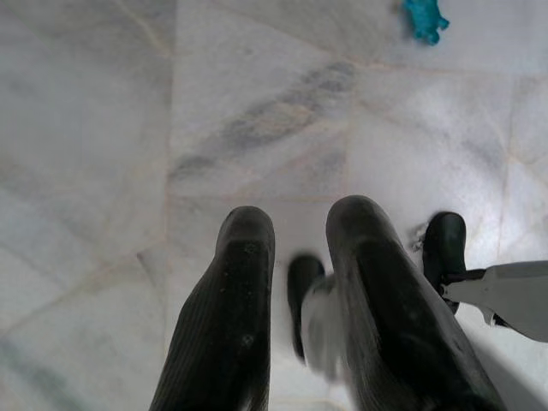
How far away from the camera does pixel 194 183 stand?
607mm

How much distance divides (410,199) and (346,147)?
0.150m

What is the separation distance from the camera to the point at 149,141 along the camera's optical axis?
1.972 feet

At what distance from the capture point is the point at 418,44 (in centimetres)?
59.6

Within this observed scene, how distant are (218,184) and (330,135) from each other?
21.3cm

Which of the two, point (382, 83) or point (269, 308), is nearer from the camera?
point (269, 308)

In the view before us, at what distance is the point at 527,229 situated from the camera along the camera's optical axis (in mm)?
634

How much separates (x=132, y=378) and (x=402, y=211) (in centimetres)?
58.4

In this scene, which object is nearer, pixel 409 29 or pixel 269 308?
pixel 269 308

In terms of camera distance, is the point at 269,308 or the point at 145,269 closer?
the point at 269,308

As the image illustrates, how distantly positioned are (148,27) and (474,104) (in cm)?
59.0

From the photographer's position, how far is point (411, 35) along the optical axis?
0.594 metres

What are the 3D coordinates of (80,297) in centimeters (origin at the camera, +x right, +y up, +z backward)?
(-35.8, -16.7, -62.1)

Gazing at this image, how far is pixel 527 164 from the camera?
24.59 inches

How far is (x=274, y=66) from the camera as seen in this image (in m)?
0.595

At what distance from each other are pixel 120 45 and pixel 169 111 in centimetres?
14.3

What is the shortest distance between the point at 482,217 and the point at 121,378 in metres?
0.730

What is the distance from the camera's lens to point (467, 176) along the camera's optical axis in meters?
0.621

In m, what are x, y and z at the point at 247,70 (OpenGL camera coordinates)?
(-0.053, 0.234, -0.595)

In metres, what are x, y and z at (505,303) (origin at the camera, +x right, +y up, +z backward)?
(0.287, -0.123, -0.430)

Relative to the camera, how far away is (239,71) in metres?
0.595
